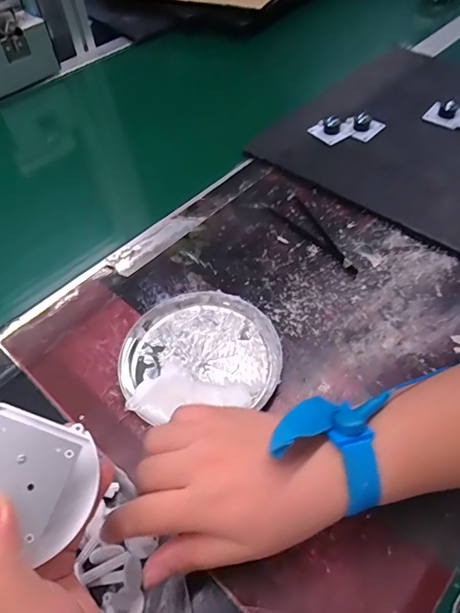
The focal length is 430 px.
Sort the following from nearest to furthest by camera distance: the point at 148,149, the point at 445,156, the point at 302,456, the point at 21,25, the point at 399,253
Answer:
the point at 302,456 → the point at 399,253 → the point at 445,156 → the point at 21,25 → the point at 148,149

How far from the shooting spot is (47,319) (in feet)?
1.288

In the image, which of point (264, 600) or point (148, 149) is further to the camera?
point (148, 149)

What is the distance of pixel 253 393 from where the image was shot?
335 millimetres

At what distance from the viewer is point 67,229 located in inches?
34.42

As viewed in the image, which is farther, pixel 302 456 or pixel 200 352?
pixel 200 352

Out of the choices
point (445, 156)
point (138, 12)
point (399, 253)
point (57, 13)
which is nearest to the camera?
point (399, 253)

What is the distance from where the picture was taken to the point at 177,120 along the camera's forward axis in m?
0.928

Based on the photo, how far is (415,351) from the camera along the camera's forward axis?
1.158 feet

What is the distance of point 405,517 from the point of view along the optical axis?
283 mm

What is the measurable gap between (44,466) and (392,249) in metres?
0.356

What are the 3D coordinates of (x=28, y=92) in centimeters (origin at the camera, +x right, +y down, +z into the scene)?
(-31.9, -34.0, 68.5)

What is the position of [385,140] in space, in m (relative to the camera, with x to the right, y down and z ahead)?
(0.190, -0.203, 0.528)

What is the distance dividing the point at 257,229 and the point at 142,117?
601 mm

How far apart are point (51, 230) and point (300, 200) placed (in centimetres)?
55.6

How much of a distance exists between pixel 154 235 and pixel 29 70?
427mm

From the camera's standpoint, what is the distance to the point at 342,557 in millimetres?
271

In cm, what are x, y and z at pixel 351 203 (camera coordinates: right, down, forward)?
(13.0, -11.0, 46.3)

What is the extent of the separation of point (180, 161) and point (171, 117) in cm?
10.0

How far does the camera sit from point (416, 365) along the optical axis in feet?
1.134

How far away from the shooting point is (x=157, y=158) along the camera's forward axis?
0.982 meters

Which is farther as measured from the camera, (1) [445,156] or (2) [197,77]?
(2) [197,77]

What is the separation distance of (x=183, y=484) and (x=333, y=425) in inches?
3.31
